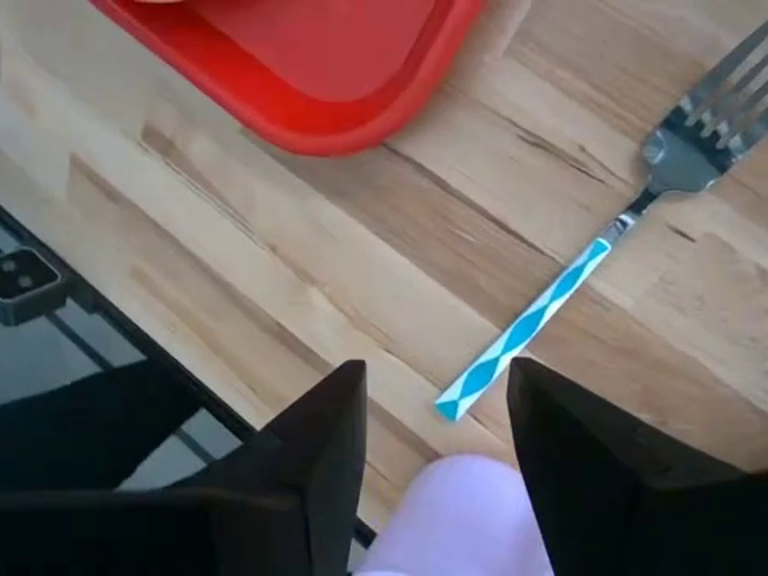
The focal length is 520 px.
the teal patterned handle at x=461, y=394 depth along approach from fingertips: 129 mm.
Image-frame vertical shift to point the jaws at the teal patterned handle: Down.
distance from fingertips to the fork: 146 mm.
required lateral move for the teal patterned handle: Right.
